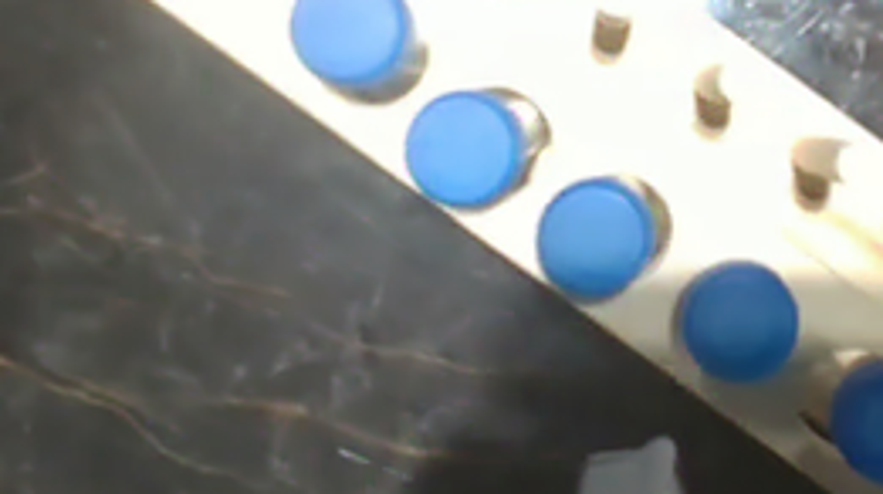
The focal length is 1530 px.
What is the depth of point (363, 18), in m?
0.261
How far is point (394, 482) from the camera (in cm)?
37.8
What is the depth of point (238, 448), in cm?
37.6
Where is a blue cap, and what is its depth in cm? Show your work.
Location: (735, 299)
Endpoints: (678, 321), (796, 321)
Span in pixels = 796 - 678 = 118 px
Real span ≈ 2.1 cm
Distance from the camera = focal length · real span / span in pixels = 1530 · 2.1 / 118 = 27.2 cm
